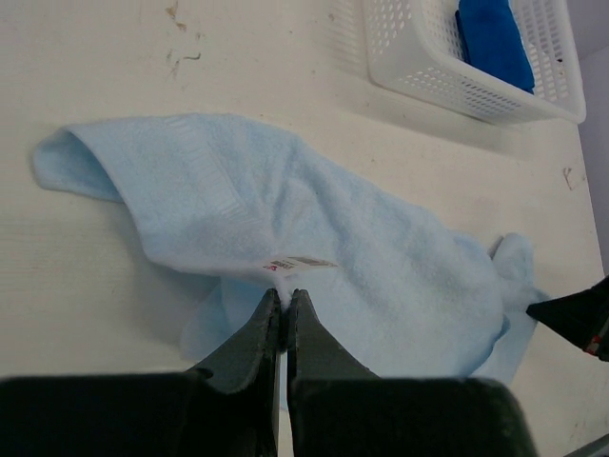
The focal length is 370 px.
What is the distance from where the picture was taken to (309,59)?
1.267 ft

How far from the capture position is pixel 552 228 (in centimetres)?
61.3

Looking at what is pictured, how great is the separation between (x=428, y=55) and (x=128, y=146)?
265 mm

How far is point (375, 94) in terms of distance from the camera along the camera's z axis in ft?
1.415

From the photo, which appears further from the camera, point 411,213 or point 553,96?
point 553,96

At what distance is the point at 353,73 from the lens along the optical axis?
0.418 meters

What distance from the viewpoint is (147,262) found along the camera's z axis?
0.265 metres

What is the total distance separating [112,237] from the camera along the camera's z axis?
25.6 centimetres

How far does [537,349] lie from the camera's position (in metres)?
0.524

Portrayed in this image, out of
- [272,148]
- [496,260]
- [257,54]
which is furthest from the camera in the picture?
[496,260]

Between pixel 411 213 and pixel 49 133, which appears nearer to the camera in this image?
pixel 49 133

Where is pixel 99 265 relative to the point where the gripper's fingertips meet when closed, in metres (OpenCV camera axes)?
(-0.135, -0.002, 0.101)

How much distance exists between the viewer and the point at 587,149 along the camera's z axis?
2.558ft

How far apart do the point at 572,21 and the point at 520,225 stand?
0.436m

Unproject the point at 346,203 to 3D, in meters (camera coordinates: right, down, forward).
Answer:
(0.035, -0.027, 0.361)

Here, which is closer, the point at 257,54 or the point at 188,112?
the point at 188,112

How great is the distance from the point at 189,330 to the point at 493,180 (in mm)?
468

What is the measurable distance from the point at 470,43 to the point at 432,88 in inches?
6.31

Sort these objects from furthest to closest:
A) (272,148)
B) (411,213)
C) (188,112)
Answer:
(411,213) → (272,148) → (188,112)

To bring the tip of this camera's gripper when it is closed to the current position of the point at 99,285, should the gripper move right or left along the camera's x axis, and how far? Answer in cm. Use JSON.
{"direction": "left", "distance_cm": 13.4}

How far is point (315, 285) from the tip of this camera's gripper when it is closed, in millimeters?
186

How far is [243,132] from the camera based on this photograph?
313 millimetres

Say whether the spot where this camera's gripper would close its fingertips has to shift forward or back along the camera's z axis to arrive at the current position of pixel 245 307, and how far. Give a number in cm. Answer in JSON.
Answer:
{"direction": "forward", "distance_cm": 13.0}

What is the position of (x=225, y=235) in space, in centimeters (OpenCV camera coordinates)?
(-6.6, 0.3, 28.6)

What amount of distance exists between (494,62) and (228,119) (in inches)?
15.52

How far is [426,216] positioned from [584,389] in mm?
430

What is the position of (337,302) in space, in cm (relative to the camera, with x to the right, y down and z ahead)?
(2.5, 6.5, 34.3)
